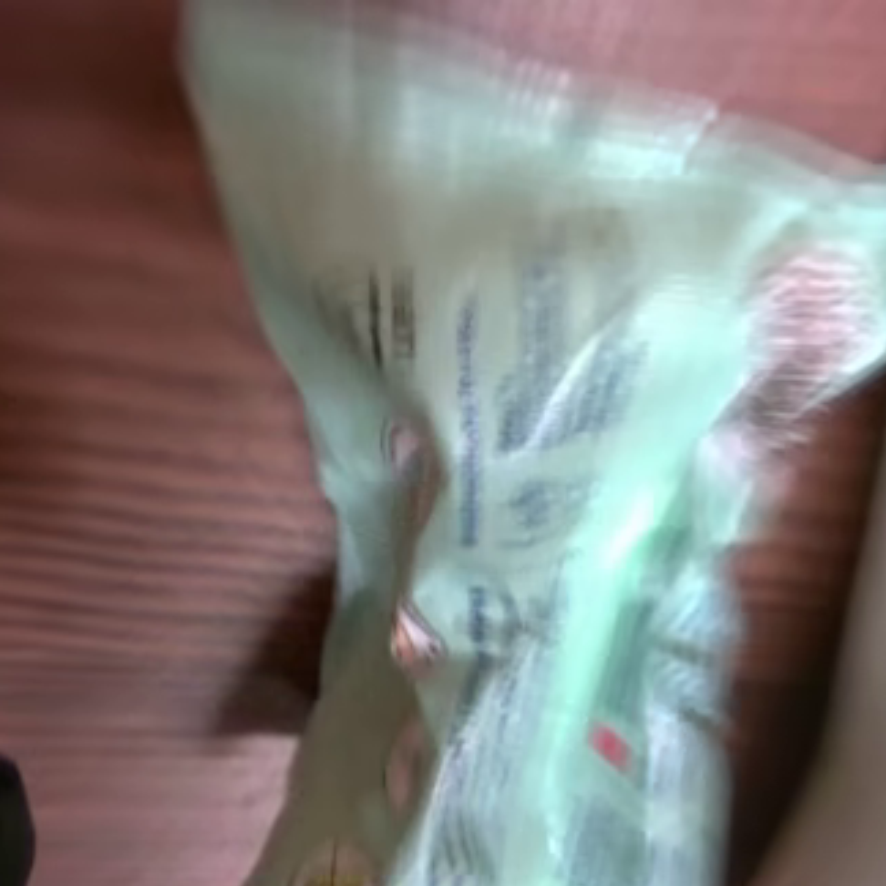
> tcp to the green wipes packet along the approach axis, how far
[inches]
0.5 inches or so.
> In which direction and by how much should the end effector translate sideways to align with the green wipes packet in inches?
I'd say 0.4 inches to the right.
